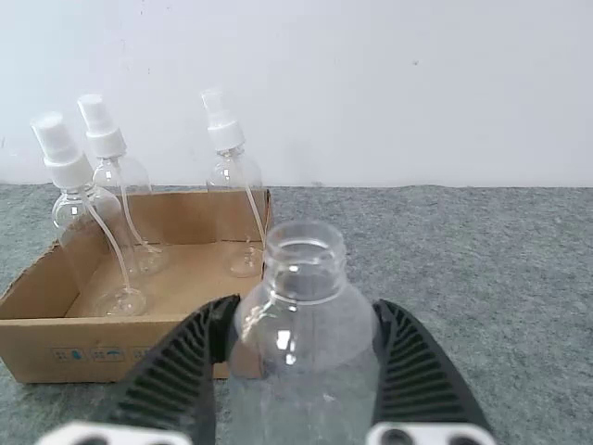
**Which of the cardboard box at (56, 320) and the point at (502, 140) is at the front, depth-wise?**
The cardboard box at (56, 320)

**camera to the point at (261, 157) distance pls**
Around 477 millimeters

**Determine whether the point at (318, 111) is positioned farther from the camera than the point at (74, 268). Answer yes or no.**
Yes

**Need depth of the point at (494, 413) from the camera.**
Around 238 millimeters

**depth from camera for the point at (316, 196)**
Around 463 millimeters

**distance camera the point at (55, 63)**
Around 441 millimeters

